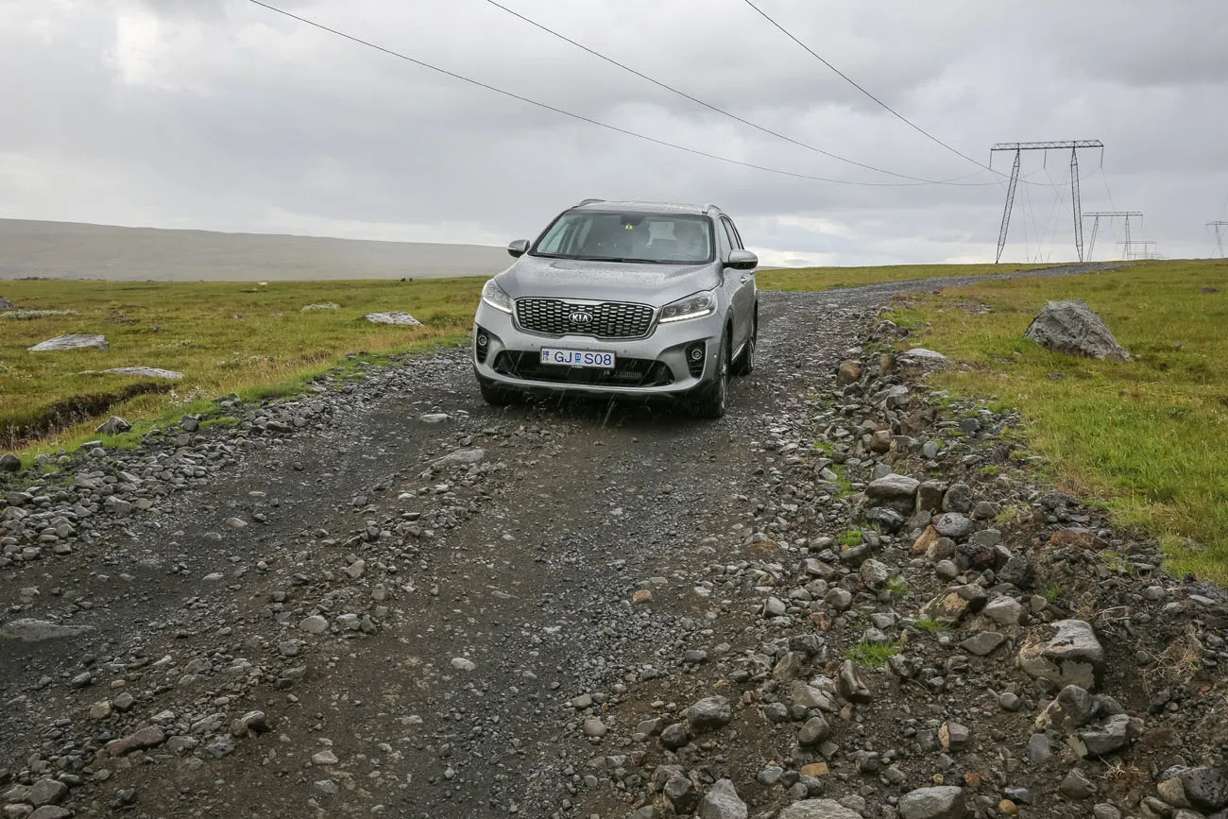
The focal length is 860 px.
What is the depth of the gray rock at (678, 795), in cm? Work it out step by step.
Edge pixels: (669, 776), (693, 811)
True size ≈ 18.6 cm
Size in pixels = √((693 − 669)² + (811 − 776)²) = 42 px
Depth = focal length × true size / size in pixels = 860 × 18.6 / 42 = 380.9 cm
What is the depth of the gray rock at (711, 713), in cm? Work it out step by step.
Edge pixels: (685, 714), (732, 714)
True size ≈ 23.5 cm
Size in pixels = 732 − 685 = 47 px
Depth = focal length × true size / size in pixels = 860 × 23.5 / 47 = 430.0 cm
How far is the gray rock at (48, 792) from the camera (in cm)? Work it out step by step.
Edge pixels: (27, 795), (68, 788)
True size ≈ 18.2 cm
Size in pixels = √((68 − 27)² + (795 − 788)²) = 42 px
Depth = focal length × true size / size in pixels = 860 × 18.2 / 42 = 372.7 cm
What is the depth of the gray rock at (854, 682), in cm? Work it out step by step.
Edge pixels: (844, 661), (869, 702)
True size ≈ 25.1 cm
Size in pixels = √((869 − 844)² + (702 − 661)²) = 48 px
Depth = focal length × true size / size in pixels = 860 × 25.1 / 48 = 449.7 cm
